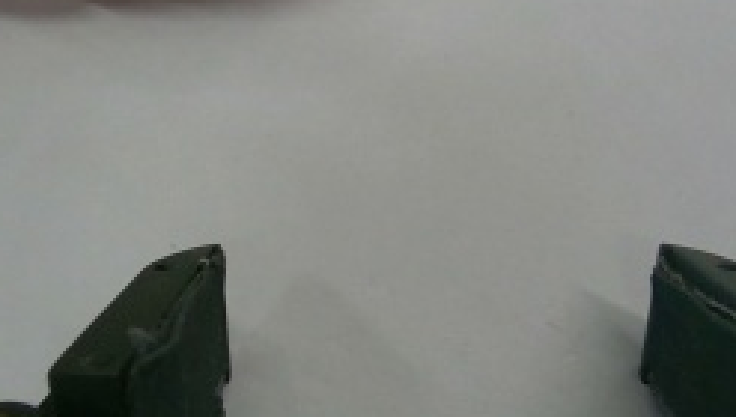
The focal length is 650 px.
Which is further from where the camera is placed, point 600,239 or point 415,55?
point 415,55

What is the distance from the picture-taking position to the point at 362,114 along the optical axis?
13.8 centimetres

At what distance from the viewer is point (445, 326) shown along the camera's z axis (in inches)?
4.38

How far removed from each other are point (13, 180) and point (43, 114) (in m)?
0.017

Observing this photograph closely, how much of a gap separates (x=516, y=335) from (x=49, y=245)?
0.287 ft

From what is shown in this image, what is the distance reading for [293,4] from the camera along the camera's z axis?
15.7 centimetres

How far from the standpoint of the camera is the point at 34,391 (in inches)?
4.15

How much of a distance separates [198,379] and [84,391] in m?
0.020

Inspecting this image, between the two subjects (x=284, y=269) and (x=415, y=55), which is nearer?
(x=284, y=269)

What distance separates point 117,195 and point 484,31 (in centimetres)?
8.8

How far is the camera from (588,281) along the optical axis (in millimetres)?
115

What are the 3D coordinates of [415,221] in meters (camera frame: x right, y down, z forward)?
(0.009, 0.003, 0.123)

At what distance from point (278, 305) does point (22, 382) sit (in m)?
0.044

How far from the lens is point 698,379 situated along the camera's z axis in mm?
78

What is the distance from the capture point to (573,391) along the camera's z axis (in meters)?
0.104

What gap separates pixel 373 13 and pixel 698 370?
0.108 meters

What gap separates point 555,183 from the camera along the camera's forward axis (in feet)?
0.417

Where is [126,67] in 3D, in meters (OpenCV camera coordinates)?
(-0.053, -0.031, 0.147)

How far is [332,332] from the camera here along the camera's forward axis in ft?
0.364

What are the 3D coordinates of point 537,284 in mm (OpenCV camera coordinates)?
(31, 14, 115)

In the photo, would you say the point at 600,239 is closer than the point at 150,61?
Yes
